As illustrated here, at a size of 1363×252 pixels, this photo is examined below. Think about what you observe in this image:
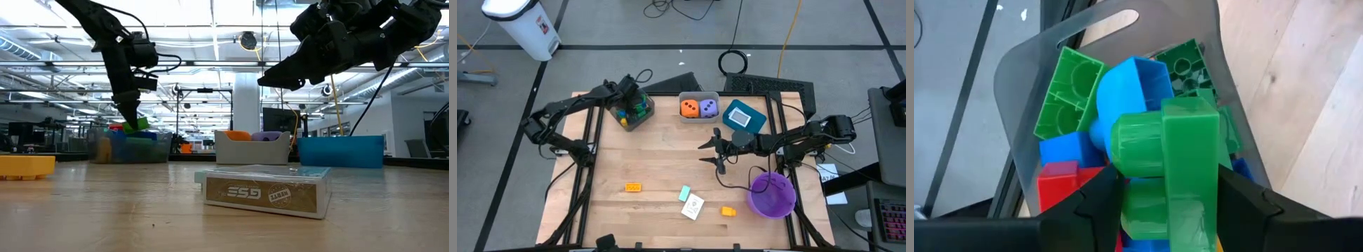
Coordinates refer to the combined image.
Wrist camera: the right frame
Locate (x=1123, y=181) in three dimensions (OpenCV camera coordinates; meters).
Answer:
(-0.006, 0.023, 0.097)

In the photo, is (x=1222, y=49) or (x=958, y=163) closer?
(x=1222, y=49)

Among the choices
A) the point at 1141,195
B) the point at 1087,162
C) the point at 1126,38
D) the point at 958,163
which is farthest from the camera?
the point at 958,163

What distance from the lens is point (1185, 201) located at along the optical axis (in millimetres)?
82

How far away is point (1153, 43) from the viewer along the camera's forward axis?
0.653ft

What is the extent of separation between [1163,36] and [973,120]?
1.556 meters

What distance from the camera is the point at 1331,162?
0.165 metres

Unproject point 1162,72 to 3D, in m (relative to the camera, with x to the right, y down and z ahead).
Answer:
(0.014, -0.031, 0.133)

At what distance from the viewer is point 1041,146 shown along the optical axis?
15.1 cm

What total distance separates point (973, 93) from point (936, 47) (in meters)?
0.427

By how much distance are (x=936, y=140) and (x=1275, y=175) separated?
189.6cm

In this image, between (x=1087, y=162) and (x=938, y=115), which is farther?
(x=938, y=115)

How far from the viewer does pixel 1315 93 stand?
0.548 ft

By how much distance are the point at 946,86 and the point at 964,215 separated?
157.1 cm

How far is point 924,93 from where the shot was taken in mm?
1483

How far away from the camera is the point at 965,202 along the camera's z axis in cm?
138.6

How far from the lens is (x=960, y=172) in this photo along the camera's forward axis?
4.595 ft
